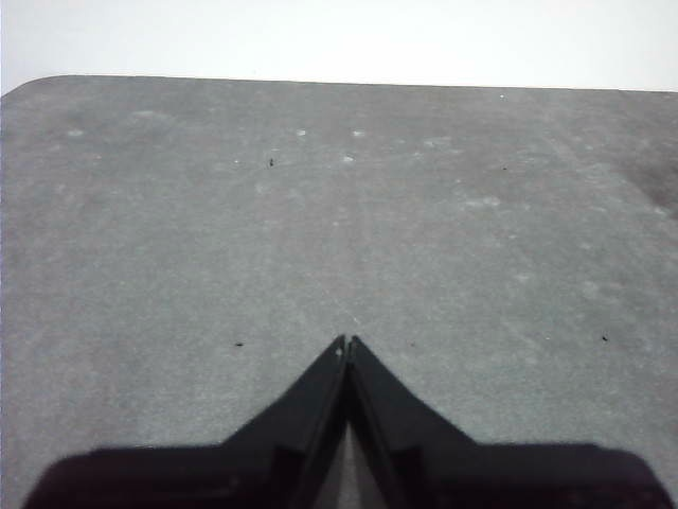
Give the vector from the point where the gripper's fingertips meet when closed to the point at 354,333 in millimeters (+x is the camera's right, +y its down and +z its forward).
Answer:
(4, 20, 153)

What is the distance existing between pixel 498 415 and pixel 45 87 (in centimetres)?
66.6

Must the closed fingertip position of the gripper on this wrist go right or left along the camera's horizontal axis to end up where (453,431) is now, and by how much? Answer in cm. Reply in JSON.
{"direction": "right", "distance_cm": 1.8}

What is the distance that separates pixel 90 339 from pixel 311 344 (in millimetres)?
124

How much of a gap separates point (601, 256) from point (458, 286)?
12.4 centimetres

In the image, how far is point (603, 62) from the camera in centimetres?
70.4

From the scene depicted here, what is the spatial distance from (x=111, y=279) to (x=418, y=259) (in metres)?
0.209

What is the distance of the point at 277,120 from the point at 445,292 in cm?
34.0

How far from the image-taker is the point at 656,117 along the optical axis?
0.636 metres

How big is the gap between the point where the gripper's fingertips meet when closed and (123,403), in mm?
159

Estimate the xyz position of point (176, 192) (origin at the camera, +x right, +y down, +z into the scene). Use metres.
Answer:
(-0.146, -0.054, 0.413)

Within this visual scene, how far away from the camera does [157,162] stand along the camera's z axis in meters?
0.458

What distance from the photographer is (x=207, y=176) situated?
17.33 inches

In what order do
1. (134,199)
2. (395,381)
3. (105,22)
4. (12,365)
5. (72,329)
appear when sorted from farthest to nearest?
(105,22), (134,199), (72,329), (12,365), (395,381)

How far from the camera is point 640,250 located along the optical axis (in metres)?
0.373

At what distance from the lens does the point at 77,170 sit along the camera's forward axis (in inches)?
17.23

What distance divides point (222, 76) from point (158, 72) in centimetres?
8.9

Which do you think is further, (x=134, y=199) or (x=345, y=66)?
(x=345, y=66)

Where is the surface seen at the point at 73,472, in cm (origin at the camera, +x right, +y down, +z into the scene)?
(-3.1, 2.4, 5.4)

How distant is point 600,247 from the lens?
37.5 cm

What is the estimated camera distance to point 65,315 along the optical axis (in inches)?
11.26

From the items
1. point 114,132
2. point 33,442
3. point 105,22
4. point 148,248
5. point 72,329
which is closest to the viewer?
point 33,442

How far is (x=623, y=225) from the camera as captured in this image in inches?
15.94

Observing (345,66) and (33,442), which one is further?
(345,66)

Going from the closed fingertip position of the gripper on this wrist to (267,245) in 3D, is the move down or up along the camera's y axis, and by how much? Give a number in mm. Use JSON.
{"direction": "up", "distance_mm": 34}

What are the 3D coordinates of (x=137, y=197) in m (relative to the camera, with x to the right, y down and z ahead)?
(-0.175, -0.048, 0.403)

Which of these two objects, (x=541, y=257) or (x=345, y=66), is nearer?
(x=541, y=257)
